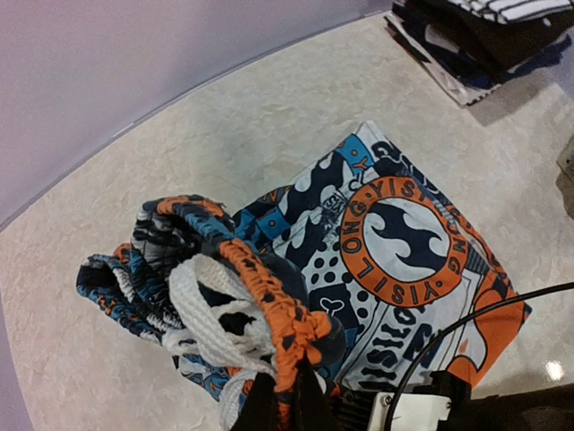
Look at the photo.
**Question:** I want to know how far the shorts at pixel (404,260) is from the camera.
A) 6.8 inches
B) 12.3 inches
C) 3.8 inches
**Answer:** B)

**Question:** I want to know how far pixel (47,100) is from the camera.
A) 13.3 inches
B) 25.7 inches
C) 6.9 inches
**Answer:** A)

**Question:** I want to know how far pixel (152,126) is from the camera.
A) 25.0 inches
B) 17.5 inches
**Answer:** B)

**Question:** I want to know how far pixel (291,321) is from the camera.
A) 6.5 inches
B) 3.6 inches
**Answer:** B)

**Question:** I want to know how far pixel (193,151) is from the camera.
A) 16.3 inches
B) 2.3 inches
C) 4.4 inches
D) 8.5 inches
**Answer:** A)

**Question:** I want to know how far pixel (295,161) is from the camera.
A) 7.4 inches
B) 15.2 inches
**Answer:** B)

